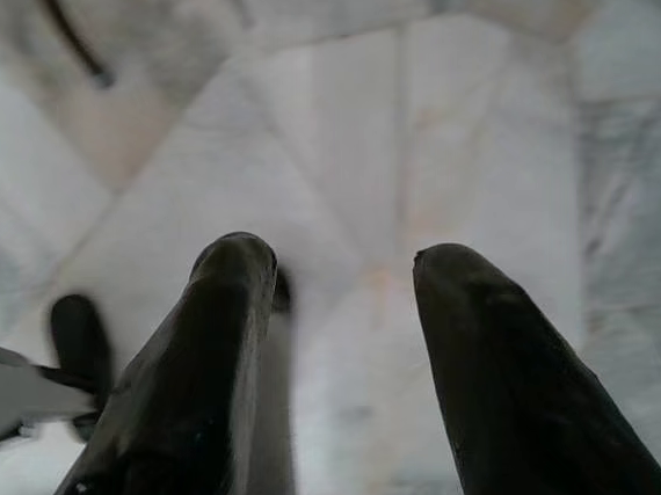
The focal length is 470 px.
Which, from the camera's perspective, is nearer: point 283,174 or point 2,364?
point 2,364

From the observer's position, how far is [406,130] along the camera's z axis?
0.630 meters

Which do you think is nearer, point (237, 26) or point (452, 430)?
point (452, 430)

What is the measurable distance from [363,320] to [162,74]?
16.82 inches

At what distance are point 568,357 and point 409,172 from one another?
0.586 meters

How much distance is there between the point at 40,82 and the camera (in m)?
0.607

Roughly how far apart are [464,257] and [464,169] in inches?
22.74

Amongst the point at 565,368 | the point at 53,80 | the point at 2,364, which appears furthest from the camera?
the point at 53,80

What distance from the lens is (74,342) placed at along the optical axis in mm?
595

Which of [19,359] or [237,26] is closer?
[19,359]

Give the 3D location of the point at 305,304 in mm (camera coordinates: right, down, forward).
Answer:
(-35, 77, 640)

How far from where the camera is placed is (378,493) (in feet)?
2.175

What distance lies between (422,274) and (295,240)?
54.4 cm

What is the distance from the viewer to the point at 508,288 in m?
0.077

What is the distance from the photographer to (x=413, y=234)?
2.097 ft

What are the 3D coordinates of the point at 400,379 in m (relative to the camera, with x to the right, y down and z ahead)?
(0.095, 0.181, 0.650)

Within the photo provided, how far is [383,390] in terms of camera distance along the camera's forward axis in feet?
2.133

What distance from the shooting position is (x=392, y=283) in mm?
642

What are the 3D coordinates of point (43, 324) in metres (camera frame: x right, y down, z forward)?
(-0.397, 0.106, 0.633)

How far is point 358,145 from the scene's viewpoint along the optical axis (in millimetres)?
629

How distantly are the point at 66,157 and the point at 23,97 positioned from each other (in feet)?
0.322

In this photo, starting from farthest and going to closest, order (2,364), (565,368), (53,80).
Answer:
(53,80) → (2,364) → (565,368)

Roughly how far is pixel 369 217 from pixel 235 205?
181 mm
